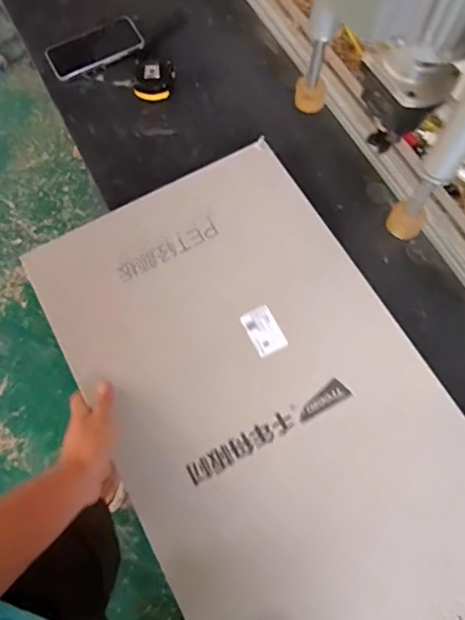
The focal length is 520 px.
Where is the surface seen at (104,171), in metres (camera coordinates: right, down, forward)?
(-0.190, -0.206, 0.751)

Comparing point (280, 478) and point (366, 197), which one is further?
point (366, 197)

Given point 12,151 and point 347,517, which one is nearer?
point 347,517

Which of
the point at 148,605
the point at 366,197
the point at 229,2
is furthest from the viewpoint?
the point at 148,605

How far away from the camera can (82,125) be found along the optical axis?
77.9 centimetres

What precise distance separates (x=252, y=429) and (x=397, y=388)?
182 millimetres

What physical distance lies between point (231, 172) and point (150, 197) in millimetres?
123

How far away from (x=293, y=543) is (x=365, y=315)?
287 mm

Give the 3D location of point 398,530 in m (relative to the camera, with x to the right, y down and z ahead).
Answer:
(0.182, 0.241, 0.582)

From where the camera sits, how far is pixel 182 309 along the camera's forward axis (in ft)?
2.209

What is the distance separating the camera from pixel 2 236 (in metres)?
1.594

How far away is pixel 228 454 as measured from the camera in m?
0.612

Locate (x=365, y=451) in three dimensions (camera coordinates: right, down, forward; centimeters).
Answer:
(15.5, 16.4, 61.1)

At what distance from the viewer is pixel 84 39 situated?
2.744ft

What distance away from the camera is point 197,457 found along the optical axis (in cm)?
60.6

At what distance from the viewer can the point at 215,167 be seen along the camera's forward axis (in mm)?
736

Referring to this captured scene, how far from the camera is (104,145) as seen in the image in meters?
0.767

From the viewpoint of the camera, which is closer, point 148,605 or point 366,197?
point 366,197

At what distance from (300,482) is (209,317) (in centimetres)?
22.7

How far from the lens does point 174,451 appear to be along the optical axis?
0.604 metres

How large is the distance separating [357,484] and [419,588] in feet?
0.387

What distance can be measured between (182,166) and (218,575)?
0.548 meters

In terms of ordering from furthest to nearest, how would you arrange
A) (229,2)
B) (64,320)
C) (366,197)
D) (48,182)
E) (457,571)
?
(48,182) > (229,2) > (366,197) > (64,320) > (457,571)
